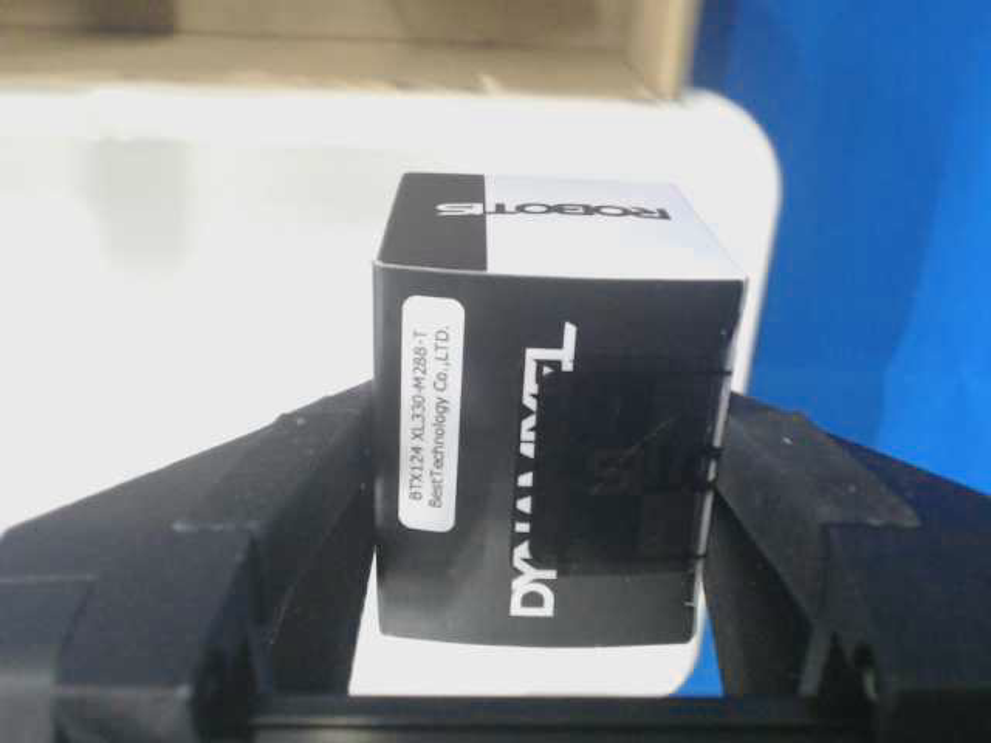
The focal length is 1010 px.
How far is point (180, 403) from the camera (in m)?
0.34
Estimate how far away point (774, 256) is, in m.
0.32
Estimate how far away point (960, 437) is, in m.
0.35
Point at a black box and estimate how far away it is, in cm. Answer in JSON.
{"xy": [555, 316], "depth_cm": 11.9}
